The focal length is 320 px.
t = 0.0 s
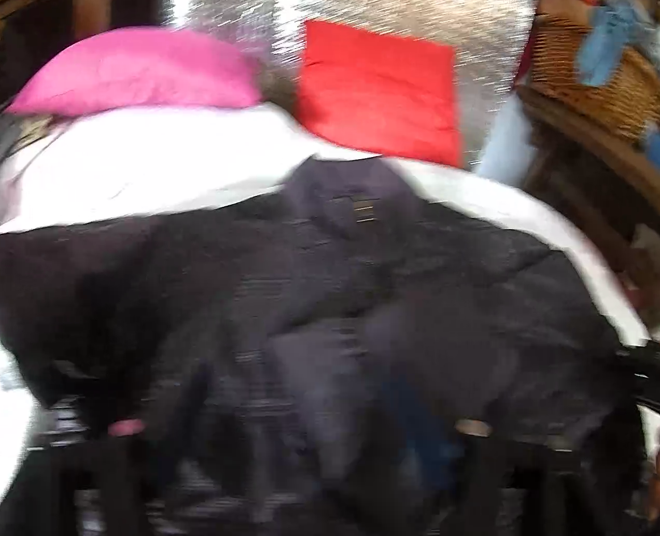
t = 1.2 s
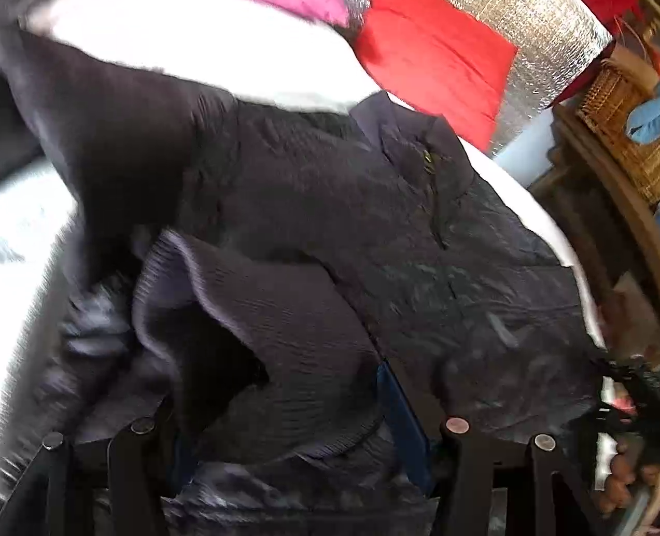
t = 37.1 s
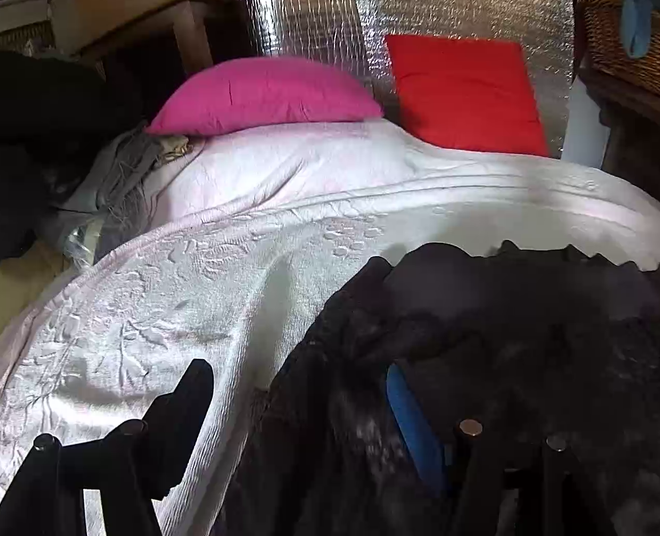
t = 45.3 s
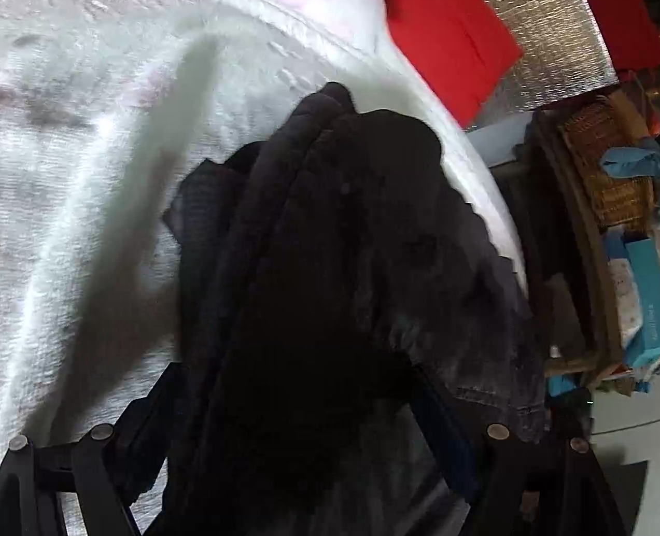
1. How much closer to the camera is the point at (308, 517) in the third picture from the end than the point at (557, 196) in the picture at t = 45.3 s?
0.771 meters
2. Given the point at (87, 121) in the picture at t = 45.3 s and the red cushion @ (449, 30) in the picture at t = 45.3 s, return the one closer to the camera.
the point at (87, 121) in the picture at t = 45.3 s
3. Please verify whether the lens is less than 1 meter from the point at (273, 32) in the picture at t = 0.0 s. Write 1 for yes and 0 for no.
1
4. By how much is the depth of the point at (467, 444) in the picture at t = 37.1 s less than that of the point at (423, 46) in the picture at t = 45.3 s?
0.474 meters
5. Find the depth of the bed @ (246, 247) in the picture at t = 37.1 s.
around 0.383 meters
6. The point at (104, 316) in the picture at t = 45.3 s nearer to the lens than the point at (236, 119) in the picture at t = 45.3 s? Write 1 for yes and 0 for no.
1
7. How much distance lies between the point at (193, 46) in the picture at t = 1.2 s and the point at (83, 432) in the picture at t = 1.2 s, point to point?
around 0.364 meters
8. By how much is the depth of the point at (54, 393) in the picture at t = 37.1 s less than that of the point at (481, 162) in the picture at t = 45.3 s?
0.413 meters
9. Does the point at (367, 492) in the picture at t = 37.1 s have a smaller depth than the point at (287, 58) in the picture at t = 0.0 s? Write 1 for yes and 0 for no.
1
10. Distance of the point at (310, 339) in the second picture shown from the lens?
around 0.113 meters
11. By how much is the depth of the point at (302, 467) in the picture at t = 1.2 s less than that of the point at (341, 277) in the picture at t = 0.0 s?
0.145 meters
